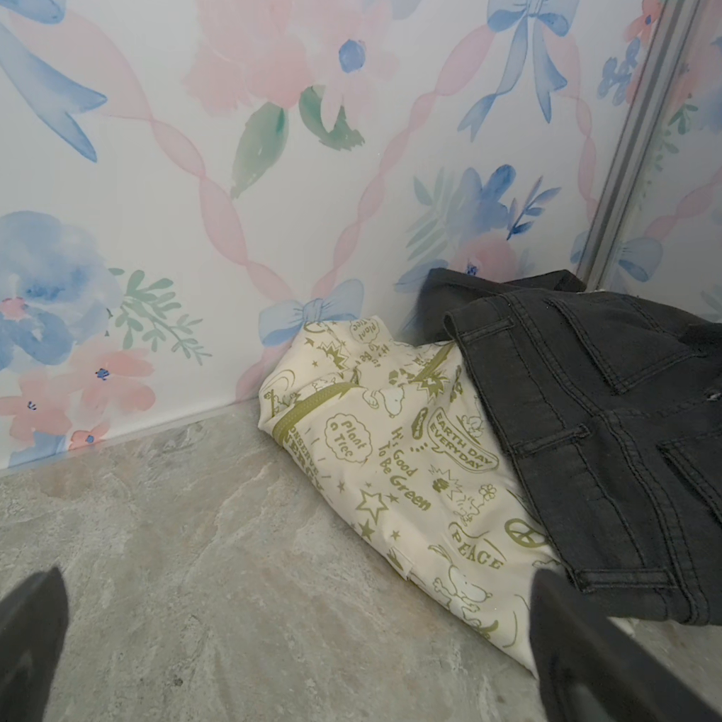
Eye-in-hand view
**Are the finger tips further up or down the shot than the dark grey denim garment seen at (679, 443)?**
down

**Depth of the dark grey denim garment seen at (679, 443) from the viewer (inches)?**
14.8 inches

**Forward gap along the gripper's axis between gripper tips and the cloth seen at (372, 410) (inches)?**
11.4 inches

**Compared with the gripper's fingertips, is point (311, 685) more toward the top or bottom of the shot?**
bottom

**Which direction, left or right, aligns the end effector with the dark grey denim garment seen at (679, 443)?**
right

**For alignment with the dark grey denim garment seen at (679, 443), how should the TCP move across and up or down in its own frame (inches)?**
12.3 inches right; 6.3 inches down

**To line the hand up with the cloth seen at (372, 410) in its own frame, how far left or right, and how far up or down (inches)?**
3.0 inches right; 6.7 inches down

